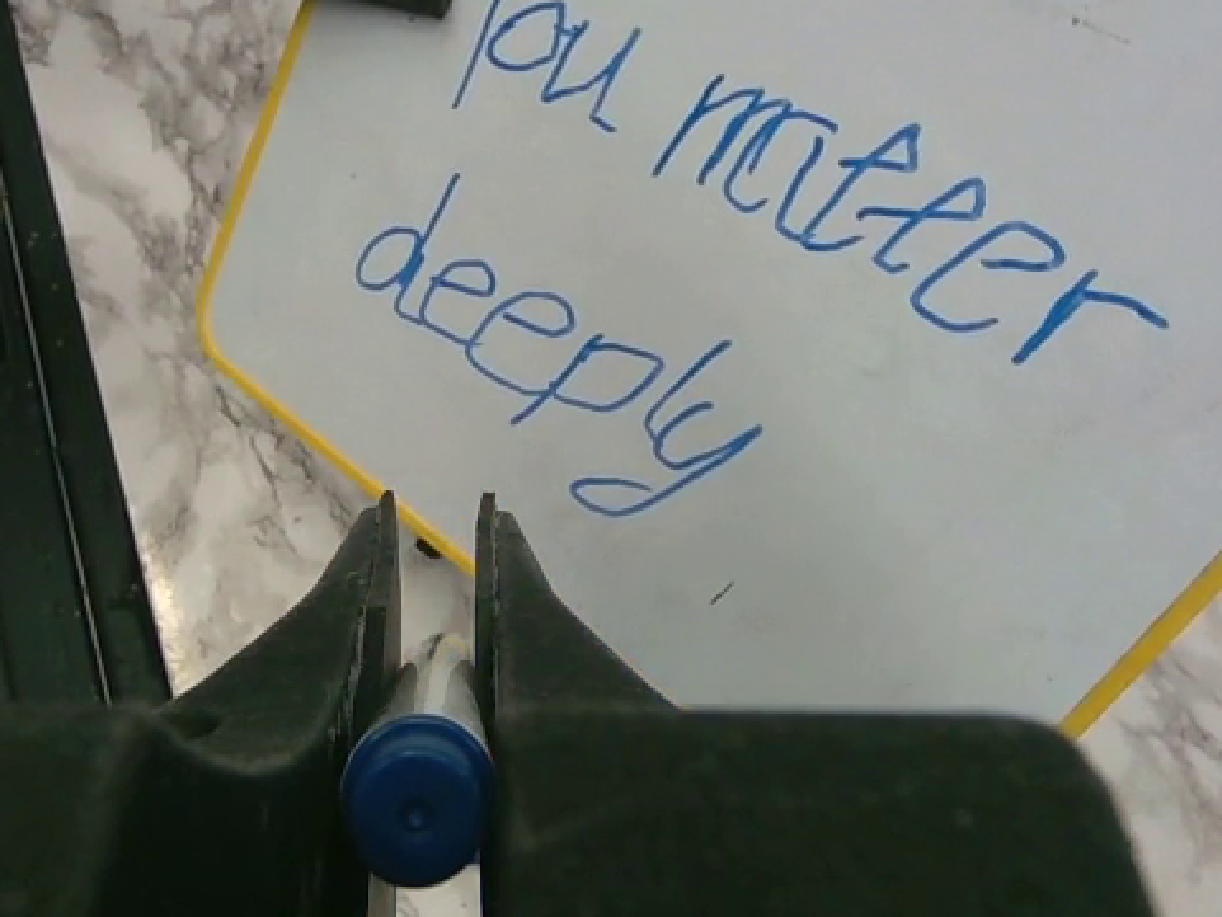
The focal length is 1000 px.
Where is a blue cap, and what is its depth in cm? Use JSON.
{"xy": [415, 786], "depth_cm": 6.6}
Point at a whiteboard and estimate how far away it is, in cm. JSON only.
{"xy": [811, 232], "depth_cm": 29.8}
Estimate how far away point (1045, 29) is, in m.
0.260
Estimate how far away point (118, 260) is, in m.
0.632
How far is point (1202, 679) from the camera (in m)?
0.495
